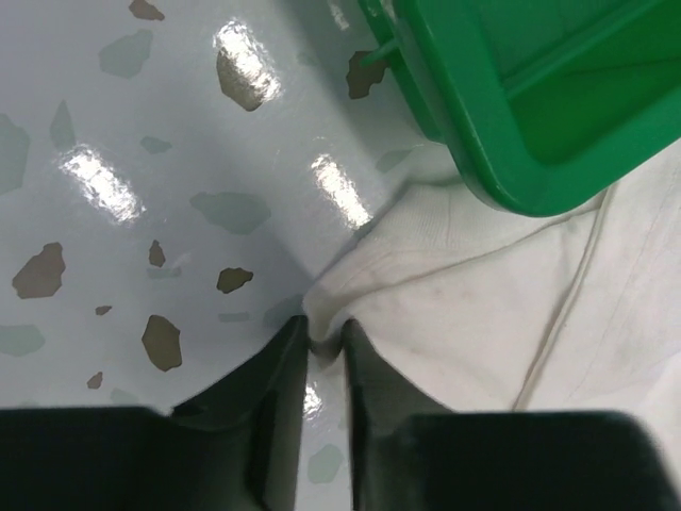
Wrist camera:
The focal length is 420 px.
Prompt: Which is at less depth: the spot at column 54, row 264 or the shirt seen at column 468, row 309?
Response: The spot at column 54, row 264.

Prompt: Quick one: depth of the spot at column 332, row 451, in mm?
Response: Approx. 168 millimetres.

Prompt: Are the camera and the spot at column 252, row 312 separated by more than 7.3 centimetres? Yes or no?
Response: Yes.

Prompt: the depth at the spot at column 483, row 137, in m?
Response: Approx. 0.083 metres.

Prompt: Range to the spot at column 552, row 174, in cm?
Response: Approx. 8.8 centimetres.

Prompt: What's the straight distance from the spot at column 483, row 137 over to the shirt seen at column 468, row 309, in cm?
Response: Approx. 9.1 centimetres.

